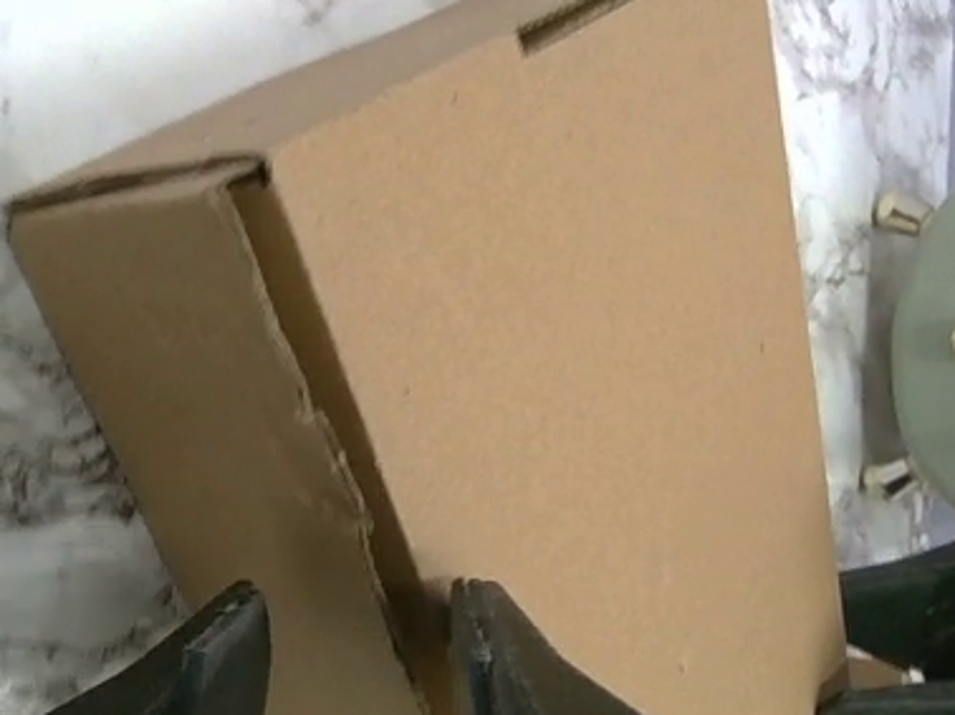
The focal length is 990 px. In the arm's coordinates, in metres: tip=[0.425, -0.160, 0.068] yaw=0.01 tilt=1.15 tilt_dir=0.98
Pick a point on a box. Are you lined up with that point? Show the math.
Box: at (438, 312)
Where the gripper would land if it went straight down: (358, 601)
Gap right in the picture ≈ 0.006 m
Gap up in the picture ≈ 0.043 m
Picture right, in the arm's axes = (cos(yaw), sin(yaw)) = (cos(0.01), sin(0.01)) = (1.000, 0.010)
Picture up, in the arm's axes = (-sin(yaw), cos(yaw)) = (-0.010, 1.000)
Move = gap right × picture right + gap up × picture up = 0.006 × (1.000, 0.010) + 0.043 × (-0.010, 1.000) = (0.006, 0.043) m
Goal = tip + move = (0.425, -0.160) + (0.006, 0.043) = (0.431, -0.117) m
Distance to move = √(0.006² + 0.043²) = 0.043 m
Lined up (within 0.02 m)? 0.043 ≥ 0.02, so no
